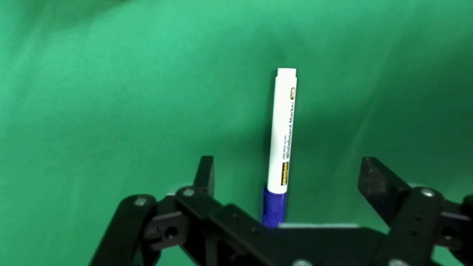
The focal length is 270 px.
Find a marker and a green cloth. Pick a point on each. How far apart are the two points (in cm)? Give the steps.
Marker: pixel (275, 189), depth ≈ 20.6 cm
Green cloth: pixel (137, 77), depth ≈ 19.4 cm
Difference across the image ≈ 13.0 cm
Depth difference = 20.6 - 19.4 = 1.2 cm
Straight-line distance = √(difference across the image² + depth difference²) = √(13.0² + 1.2²) = 13.1 cm
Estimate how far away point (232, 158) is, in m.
0.213
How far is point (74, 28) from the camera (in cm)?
18.3
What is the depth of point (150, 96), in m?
0.198
